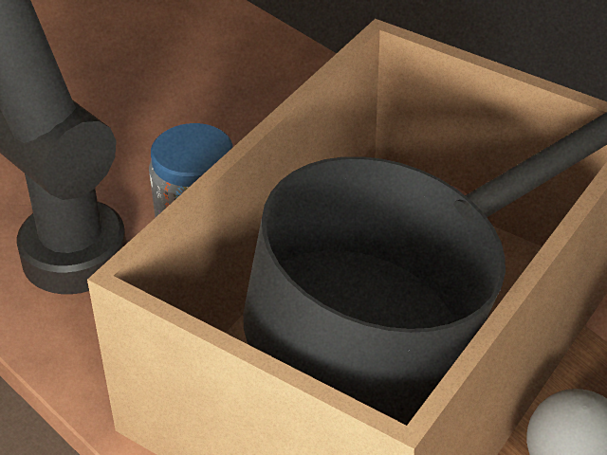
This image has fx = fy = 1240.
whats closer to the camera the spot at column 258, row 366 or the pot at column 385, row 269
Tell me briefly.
The closer one is the spot at column 258, row 366.

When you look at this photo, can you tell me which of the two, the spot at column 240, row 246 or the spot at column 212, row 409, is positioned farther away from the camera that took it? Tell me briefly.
The spot at column 240, row 246, by depth.

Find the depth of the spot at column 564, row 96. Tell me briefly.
Its depth is about 0.999m.

